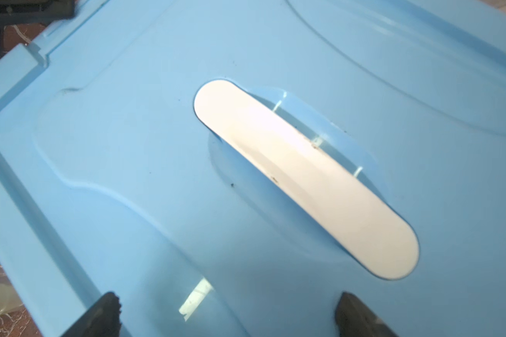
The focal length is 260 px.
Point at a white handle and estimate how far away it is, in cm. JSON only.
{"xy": [371, 232], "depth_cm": 10.2}
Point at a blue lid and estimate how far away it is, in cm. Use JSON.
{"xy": [110, 198], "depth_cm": 12.4}
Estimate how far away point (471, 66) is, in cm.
12.0
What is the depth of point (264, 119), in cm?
12.1
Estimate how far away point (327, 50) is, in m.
0.13
